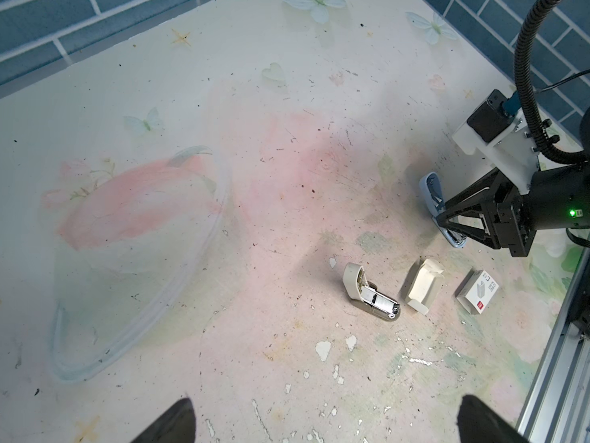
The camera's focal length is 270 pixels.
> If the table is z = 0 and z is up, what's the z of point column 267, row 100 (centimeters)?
about 0.0 centimeters
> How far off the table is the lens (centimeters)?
about 32.4 centimeters
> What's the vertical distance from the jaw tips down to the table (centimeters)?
about 22.2 centimeters
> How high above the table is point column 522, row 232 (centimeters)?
about 12.6 centimeters
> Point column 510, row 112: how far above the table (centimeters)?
about 17.1 centimeters
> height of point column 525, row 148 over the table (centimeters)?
about 15.4 centimeters
